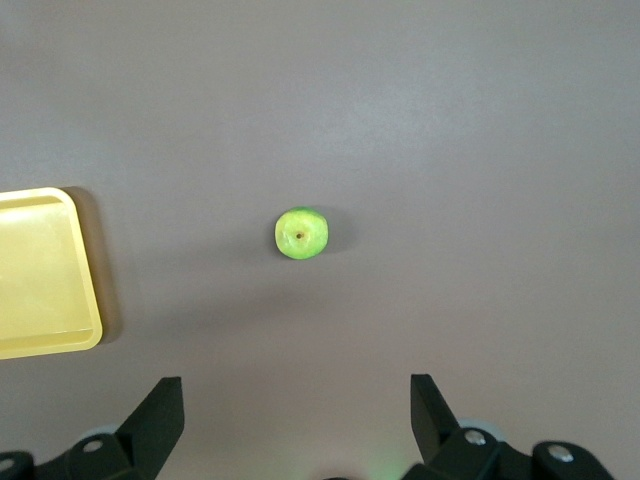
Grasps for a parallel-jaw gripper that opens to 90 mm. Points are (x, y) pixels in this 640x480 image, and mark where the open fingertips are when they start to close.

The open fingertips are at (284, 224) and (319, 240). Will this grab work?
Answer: No

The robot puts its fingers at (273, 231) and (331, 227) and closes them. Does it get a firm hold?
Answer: Yes

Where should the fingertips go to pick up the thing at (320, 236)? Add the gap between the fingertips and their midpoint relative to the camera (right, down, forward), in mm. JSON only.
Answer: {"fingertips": [[274, 220], [330, 243]], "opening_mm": 90, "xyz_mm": [-30, -14, 579]}

